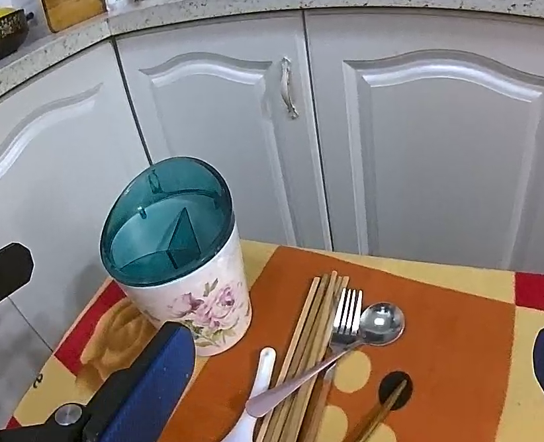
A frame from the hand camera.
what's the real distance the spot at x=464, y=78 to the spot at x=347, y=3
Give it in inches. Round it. 8 in
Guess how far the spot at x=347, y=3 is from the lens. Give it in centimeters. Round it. 50 cm
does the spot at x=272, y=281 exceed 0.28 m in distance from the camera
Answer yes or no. Yes
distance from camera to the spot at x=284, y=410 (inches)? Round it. 12 in
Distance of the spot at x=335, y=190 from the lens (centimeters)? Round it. 76 cm
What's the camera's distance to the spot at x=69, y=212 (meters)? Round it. 0.78 m
